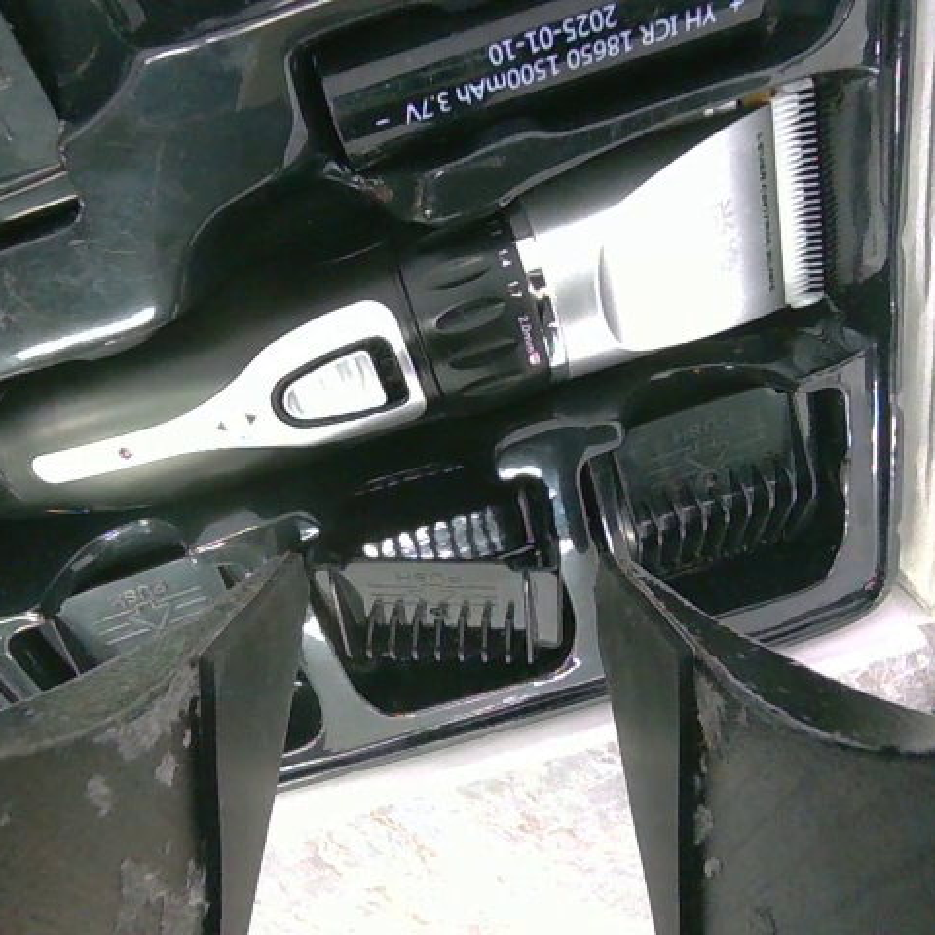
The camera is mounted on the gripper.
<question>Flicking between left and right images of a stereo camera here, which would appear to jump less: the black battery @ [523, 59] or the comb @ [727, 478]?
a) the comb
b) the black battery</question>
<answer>a</answer>
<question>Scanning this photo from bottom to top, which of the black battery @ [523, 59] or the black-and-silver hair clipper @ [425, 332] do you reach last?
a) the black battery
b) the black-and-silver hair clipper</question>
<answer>a</answer>
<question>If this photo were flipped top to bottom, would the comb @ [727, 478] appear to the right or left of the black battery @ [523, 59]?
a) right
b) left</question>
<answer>a</answer>
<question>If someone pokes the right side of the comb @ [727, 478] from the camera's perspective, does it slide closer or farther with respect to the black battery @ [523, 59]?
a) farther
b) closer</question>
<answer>b</answer>
